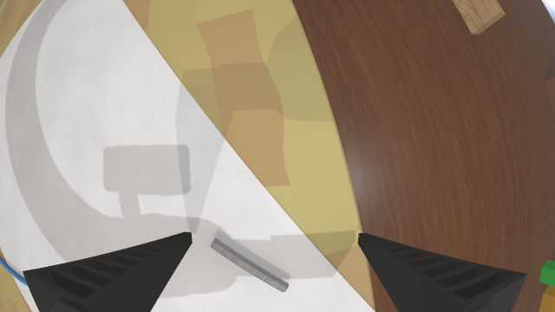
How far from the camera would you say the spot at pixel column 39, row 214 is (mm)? 129
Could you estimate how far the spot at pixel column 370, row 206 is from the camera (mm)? 787
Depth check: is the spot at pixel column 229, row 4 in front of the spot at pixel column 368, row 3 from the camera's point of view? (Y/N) Y
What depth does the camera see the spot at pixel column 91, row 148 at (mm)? 137
